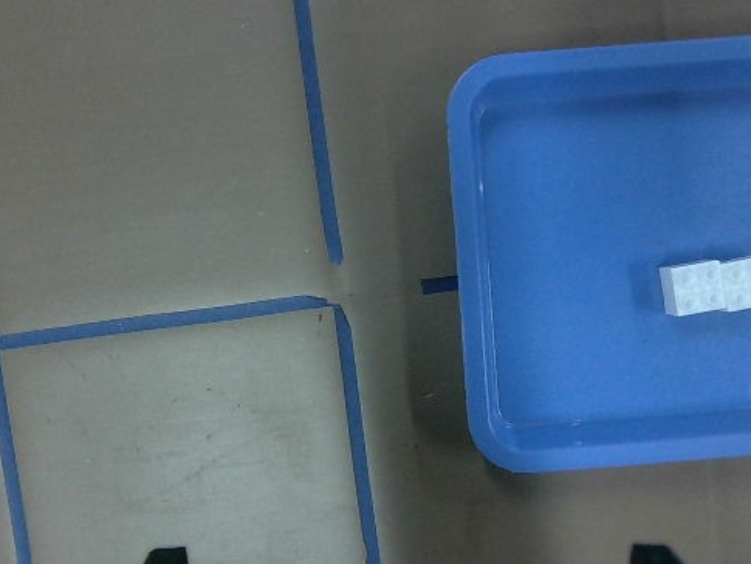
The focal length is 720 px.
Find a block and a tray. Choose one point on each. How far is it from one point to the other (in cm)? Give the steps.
Block: pixel (691, 285), depth: about 46.6 cm
Tray: pixel (609, 165), depth: about 48.0 cm
Difference in the image plane: about 9.4 cm
Depth difference = 48.0 - 46.6 = 1.4 cm
Total distance = sqrt(difference in the image plane^2 + depth difference^2) = sqrt(9.4^2 + 1.4^2) = 9.5 cm
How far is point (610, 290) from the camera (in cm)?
48.6
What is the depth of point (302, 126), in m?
0.480
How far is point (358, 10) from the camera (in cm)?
47.6
